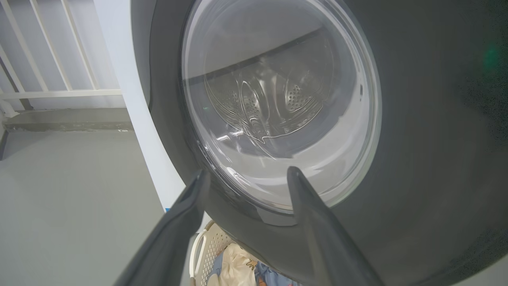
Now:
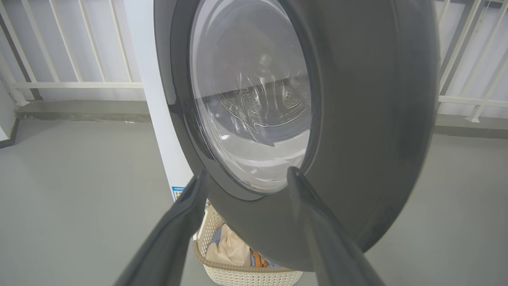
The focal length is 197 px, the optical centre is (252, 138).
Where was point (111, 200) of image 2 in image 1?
[101, 221]
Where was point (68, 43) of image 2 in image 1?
[55, 49]
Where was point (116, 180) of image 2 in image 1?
[108, 196]
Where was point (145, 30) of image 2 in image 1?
[121, 31]
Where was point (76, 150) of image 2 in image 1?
[66, 163]
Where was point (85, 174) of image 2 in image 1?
[75, 191]
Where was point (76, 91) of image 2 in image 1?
[66, 100]
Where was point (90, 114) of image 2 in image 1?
[82, 124]
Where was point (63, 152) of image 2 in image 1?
[53, 167]
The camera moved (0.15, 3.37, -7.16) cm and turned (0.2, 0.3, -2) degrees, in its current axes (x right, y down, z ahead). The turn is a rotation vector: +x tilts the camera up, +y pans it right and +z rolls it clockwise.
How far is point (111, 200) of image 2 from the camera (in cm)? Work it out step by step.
In image 1: (101, 221)
Lens distortion: small
Without the rotation = (101, 221) rotated by (-0.2, -0.3, 2) degrees = (96, 217)
Disparity in y = 217 - 200 = 17 px
Pixels from centre = 217 - 138 = 79 px
Depth = (focal length · move down - pixels from centre · move ahead) / disparity = (197 · 3.37 - 79 · (-7.16)) / 17 = (663.89 - (-565.64)) / 17 = 1229.53 / 17 = 72.3 cm
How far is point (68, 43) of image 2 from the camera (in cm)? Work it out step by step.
In image 1: (55, 49)
Lens distortion: too large to triangulate
Depth ≈ 105.0 cm
